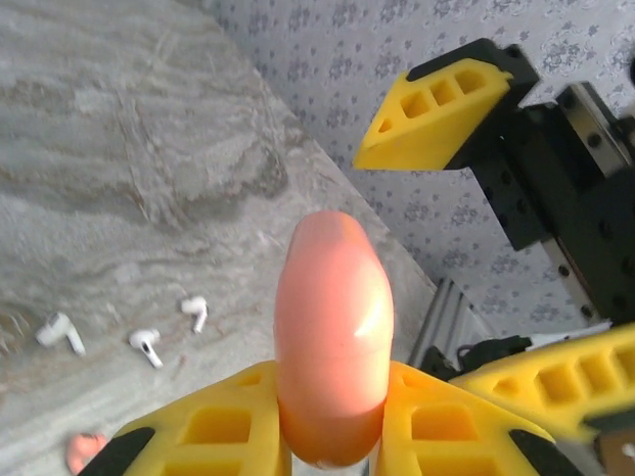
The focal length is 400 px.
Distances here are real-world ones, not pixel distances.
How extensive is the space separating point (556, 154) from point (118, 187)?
365 mm

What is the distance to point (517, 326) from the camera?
749 millimetres

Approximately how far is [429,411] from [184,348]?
0.309 m

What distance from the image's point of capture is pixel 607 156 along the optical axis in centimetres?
15.2

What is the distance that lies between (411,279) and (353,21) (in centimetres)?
45.0

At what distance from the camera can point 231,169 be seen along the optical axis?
51.3cm

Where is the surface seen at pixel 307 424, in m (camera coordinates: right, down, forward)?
(-0.002, 0.031, 0.066)

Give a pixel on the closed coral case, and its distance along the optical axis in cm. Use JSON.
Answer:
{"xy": [331, 308], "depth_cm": 6.3}

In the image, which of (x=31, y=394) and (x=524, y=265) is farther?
(x=524, y=265)

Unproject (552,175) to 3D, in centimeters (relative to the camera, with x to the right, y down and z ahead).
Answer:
(10.2, -2.7, 17.0)

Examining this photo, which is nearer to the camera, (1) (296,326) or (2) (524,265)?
(1) (296,326)

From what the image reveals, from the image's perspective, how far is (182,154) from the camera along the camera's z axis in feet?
1.537

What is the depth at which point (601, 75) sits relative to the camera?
1.849ft

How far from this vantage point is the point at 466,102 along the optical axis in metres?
0.153

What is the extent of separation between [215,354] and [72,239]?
153 mm

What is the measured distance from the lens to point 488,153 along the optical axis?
198 mm

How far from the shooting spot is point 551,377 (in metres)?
0.123

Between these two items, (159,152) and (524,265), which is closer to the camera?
(159,152)
